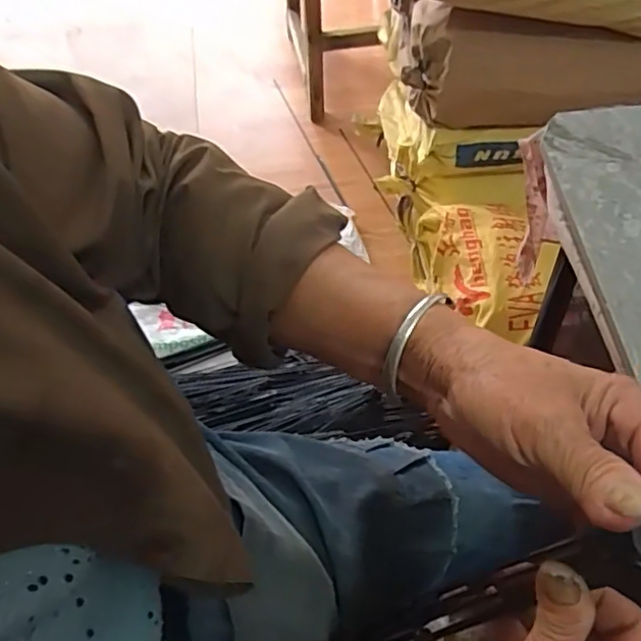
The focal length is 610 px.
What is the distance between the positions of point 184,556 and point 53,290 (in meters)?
0.115

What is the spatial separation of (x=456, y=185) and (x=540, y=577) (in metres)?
1.177

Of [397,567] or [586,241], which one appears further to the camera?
[397,567]

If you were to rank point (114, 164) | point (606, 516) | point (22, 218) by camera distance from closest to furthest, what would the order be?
point (606, 516) < point (22, 218) < point (114, 164)

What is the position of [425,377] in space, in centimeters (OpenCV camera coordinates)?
(4.9, 2.7, 27.2)

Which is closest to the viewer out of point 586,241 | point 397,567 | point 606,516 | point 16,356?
point 606,516

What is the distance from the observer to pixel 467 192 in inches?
51.69

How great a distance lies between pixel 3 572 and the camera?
0.230 m

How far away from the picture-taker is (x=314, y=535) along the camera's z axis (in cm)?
48.2

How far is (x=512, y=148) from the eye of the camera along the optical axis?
1195 millimetres

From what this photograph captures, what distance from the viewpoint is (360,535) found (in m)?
0.499

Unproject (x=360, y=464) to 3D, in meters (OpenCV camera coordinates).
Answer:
(0.039, 0.129, 0.531)

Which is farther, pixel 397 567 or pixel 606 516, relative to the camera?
pixel 397 567

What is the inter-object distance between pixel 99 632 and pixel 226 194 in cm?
20.0

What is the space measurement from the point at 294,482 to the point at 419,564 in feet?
0.415

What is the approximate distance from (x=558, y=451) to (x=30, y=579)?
7.71 inches

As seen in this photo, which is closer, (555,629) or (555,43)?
(555,629)

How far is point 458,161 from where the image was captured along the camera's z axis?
4.027 feet

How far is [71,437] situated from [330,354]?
0.132 m

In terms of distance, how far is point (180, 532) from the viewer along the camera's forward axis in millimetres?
257

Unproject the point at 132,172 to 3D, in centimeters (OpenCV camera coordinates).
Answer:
(-7.9, -6.4, 30.9)

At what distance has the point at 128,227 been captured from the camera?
312mm

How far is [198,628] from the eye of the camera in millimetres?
344
